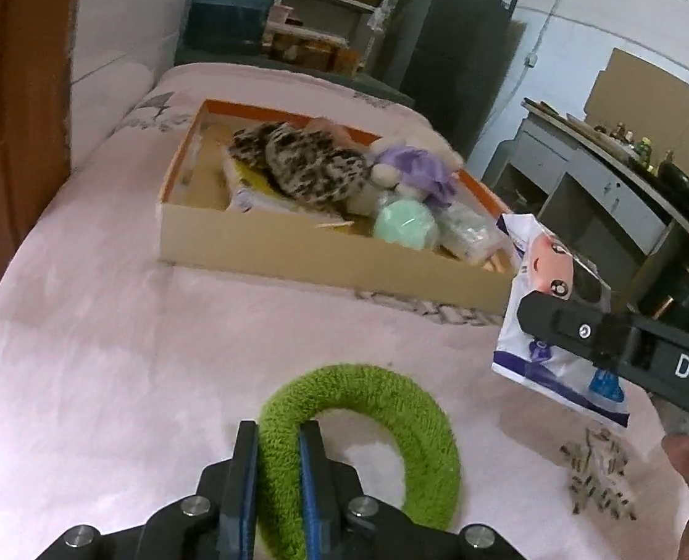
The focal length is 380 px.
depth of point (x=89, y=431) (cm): 10
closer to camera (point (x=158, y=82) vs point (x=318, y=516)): point (x=318, y=516)
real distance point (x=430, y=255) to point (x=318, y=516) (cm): 17
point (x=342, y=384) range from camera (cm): 13
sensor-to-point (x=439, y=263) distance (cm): 22
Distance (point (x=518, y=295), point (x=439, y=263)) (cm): 6
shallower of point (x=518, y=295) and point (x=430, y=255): point (x=518, y=295)
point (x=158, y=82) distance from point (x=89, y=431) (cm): 71
